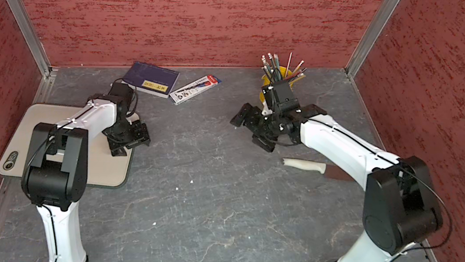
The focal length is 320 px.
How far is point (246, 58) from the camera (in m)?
1.239
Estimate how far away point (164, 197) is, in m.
0.910
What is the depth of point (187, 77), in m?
1.209
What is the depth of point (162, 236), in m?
0.846
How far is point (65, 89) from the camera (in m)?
1.173
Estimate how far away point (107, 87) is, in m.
1.177
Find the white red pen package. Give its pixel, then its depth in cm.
(202, 84), 116.2 cm
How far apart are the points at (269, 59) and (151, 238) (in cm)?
65.8
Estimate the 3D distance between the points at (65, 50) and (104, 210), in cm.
63.5
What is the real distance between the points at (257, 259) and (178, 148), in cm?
38.2
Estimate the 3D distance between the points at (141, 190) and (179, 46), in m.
0.544
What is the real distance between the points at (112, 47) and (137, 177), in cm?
51.1
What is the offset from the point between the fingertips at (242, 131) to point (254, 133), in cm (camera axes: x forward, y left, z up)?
-10.2, -1.3, 0.5
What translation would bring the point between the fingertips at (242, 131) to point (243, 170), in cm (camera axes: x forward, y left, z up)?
4.6, -1.1, -12.4
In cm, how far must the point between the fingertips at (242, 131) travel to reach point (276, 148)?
16.7
